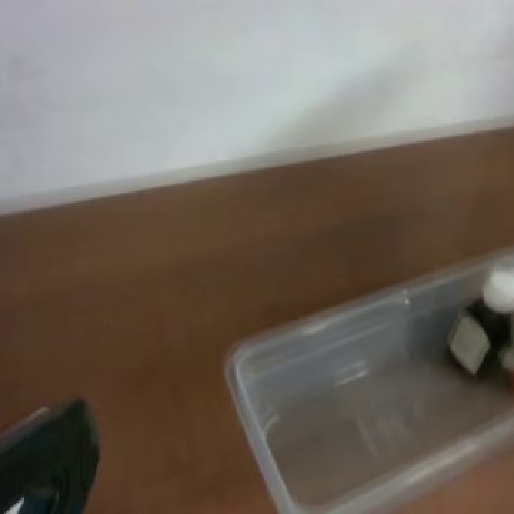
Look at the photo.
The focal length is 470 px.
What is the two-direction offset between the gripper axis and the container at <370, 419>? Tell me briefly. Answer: Move 4.2 cm right and 23.8 cm down.
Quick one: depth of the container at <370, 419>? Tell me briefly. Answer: Roughly 41.3 cm from the viewpoint.
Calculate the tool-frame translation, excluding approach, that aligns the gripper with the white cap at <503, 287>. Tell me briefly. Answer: You'd move 14.9 cm right and 11.8 cm down.
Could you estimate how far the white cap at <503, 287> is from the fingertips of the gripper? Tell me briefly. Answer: About 32.4 cm.
